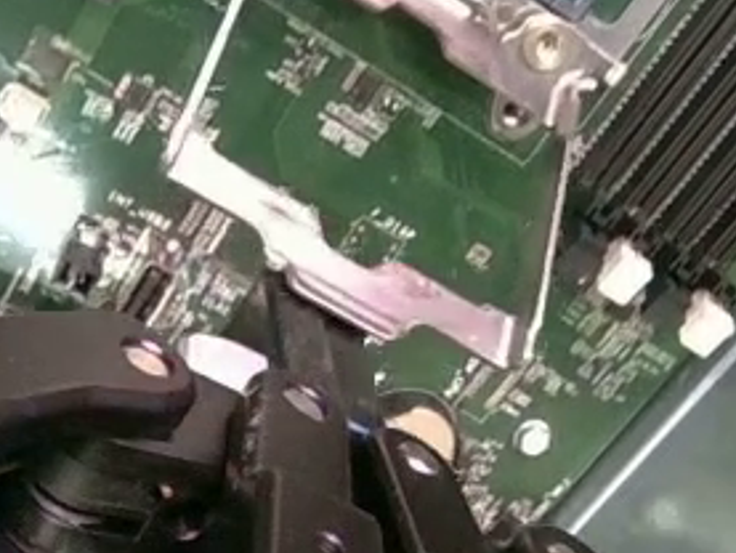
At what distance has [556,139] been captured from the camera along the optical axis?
0.208m

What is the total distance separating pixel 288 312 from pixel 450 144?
66mm

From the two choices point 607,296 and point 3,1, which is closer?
point 3,1

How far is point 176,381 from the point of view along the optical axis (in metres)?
0.112

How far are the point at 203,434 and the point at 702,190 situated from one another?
0.128 metres

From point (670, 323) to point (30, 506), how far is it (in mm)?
156

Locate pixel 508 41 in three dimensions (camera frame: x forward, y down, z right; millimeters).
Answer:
(193, -40, 24)

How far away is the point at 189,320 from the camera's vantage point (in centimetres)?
21.1

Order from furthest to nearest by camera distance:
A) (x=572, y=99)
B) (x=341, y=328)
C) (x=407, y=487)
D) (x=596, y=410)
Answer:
(x=596, y=410) > (x=572, y=99) > (x=341, y=328) > (x=407, y=487)

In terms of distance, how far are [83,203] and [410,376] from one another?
7.6 centimetres

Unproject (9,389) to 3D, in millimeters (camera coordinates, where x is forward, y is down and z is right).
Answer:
(93, 10, -33)

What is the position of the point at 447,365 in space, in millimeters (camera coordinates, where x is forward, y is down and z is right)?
(223, 19, 16)

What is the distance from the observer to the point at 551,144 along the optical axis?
209 mm

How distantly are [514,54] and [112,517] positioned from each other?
119mm

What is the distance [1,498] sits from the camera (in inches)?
4.11

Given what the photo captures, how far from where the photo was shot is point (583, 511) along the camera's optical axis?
235 mm

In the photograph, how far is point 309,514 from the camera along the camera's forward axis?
96 millimetres

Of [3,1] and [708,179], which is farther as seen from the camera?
[708,179]

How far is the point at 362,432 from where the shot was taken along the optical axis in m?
0.134

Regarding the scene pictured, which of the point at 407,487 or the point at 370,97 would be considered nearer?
the point at 407,487

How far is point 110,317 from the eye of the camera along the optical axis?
116mm

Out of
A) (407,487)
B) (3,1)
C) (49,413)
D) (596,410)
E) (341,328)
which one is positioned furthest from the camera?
(596,410)

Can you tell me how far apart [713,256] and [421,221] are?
0.188 feet
